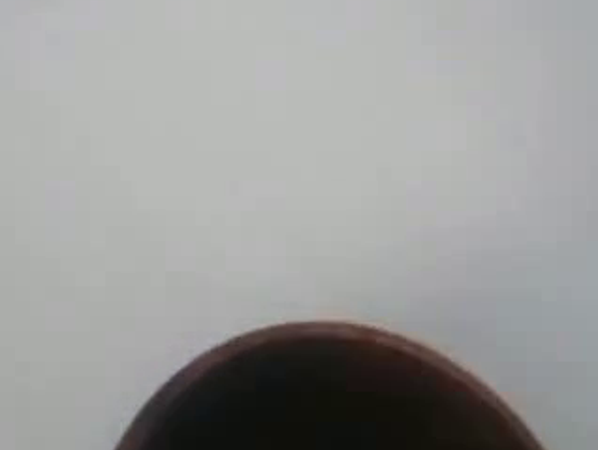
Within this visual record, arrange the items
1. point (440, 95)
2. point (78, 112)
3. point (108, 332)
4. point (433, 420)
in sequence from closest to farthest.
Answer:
1. point (433, 420)
2. point (108, 332)
3. point (78, 112)
4. point (440, 95)

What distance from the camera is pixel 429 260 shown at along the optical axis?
25.7 cm

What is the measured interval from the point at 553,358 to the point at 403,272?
0.04 metres

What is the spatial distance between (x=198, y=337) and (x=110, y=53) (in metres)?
0.10

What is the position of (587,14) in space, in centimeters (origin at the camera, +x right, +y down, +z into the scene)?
(10.8, -7.9, 34.8)

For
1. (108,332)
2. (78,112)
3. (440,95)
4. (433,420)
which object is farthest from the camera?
(440,95)

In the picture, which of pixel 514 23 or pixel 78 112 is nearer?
pixel 78 112

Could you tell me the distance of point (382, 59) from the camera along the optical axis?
1.001 feet

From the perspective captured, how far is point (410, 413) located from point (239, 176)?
0.12 m

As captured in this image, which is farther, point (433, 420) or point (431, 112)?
point (431, 112)

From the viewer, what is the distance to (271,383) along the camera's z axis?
0.15 meters

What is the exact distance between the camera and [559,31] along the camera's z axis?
1.105 ft

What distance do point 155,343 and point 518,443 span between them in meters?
0.11

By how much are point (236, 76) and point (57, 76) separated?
0.175 feet

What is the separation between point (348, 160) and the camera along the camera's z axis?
272 millimetres

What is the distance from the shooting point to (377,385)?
0.489 feet

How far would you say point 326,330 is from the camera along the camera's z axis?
0.14 m

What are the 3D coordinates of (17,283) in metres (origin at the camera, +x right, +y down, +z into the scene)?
(-0.068, 0.014, 0.222)

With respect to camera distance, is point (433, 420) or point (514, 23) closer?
point (433, 420)

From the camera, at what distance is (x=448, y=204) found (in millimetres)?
272

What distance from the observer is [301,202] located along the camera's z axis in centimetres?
25.8

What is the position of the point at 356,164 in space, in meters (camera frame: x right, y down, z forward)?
(0.017, -0.018, 0.273)

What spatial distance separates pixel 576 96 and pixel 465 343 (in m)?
0.12
